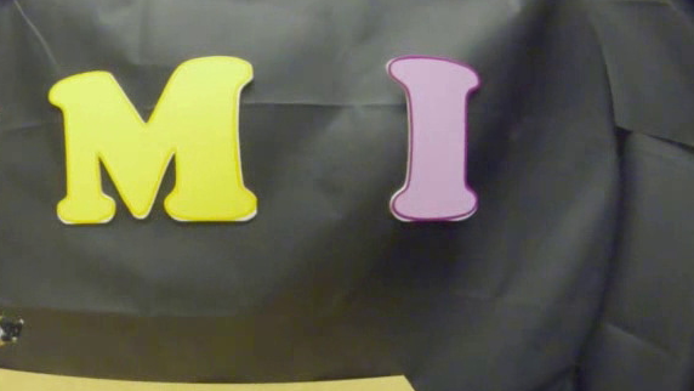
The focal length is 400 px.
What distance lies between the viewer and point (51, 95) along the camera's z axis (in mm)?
547

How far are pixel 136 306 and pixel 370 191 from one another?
1.535ft

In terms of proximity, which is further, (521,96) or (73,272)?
(521,96)

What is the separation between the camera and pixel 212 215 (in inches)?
23.91

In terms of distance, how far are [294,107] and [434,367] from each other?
24.05 inches

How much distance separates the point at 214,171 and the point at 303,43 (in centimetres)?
30.0

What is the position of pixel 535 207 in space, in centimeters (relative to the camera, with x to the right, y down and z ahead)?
(37.9, 0.2, 70.9)

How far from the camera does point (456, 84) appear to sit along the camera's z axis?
25.89 inches

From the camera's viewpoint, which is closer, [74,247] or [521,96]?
[74,247]

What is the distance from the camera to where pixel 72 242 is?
560 millimetres

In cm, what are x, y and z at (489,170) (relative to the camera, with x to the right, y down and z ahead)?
(26.4, -6.2, 68.1)

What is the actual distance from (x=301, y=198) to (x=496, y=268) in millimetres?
400

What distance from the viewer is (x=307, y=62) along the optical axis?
2.062 feet

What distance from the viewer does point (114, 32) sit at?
56.8 centimetres

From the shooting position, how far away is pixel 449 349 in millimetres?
708

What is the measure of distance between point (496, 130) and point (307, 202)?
1.266 ft

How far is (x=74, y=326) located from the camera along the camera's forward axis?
0.545m

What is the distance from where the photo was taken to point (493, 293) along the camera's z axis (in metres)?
0.706

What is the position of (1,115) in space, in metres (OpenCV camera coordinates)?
(-0.631, -0.230, 0.525)

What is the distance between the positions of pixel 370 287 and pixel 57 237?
58.0cm
